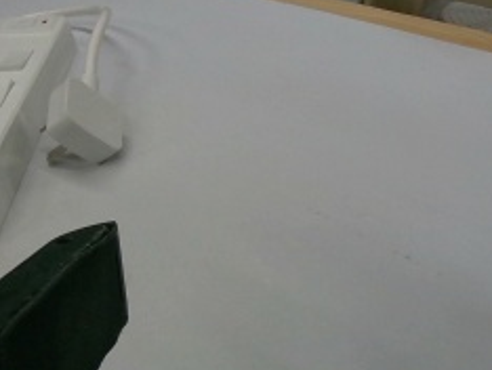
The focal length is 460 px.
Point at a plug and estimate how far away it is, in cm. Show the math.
Position in the image: (85, 127)
Edge pixels: (50, 101), (116, 150)
Apparent span = √((116 − 50)² + (150 − 101)²) = 82 px
Real span ≈ 3.9 cm
Depth = focal length × real span ÷ apparent span = 460 × 3.9 ÷ 82 = 21.9 cm
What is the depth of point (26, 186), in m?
0.230
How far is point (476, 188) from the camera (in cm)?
23.1
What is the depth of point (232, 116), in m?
0.279
